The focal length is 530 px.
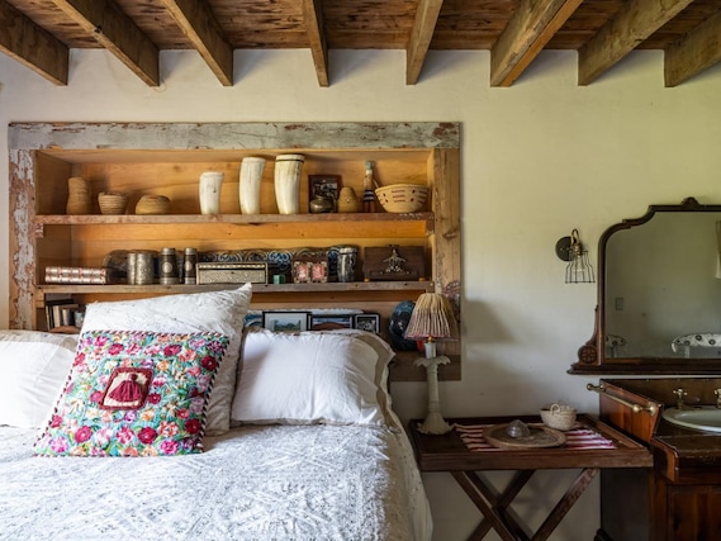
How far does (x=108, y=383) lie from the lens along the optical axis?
1680mm

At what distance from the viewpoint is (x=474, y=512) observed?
7.96ft

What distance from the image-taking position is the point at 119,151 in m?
2.43

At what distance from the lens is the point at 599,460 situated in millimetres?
1953

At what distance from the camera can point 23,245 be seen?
8.01 feet

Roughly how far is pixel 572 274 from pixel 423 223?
0.72 meters

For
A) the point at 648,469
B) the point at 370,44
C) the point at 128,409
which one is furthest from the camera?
the point at 370,44

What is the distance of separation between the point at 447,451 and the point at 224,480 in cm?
94

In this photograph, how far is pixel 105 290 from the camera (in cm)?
244

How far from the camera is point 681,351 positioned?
2413mm

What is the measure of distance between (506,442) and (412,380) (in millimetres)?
537

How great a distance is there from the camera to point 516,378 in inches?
96.1

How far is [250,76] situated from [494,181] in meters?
1.21

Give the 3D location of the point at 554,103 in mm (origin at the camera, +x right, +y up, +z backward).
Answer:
(889, 767, -2426)

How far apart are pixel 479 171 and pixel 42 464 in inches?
77.4

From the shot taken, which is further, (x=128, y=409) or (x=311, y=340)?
(x=311, y=340)

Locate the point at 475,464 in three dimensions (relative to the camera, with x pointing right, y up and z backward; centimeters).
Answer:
(43, -72, -197)

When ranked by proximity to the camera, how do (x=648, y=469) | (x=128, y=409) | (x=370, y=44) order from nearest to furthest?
(x=128, y=409) → (x=648, y=469) → (x=370, y=44)

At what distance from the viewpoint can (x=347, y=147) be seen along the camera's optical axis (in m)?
2.41

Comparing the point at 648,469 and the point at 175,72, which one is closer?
the point at 648,469

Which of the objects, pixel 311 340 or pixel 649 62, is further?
pixel 649 62

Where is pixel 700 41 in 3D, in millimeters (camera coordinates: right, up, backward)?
(1411, 953, -2178)

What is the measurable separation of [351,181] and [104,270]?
1217 mm
